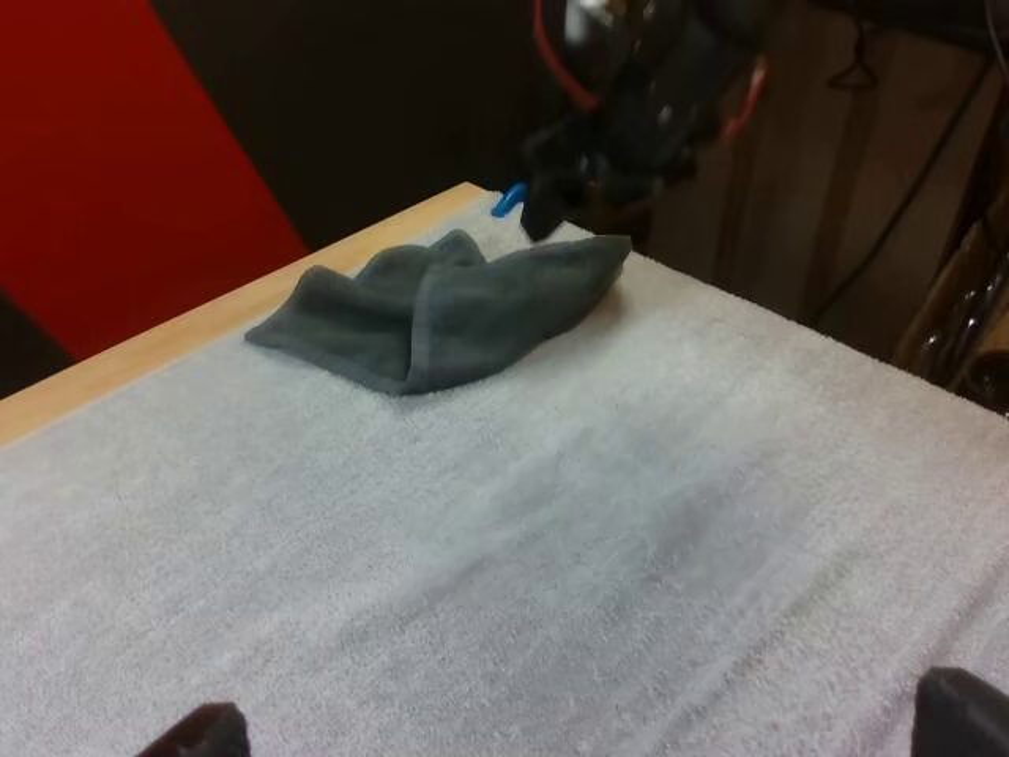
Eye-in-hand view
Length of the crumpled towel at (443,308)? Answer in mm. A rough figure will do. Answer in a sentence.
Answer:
Taking its longest dimension, the crumpled towel at (443,308) measures about 226 mm.
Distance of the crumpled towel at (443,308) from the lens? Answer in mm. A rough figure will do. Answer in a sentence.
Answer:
Relative to the camera, the crumpled towel at (443,308) sits at a depth of 575 mm.
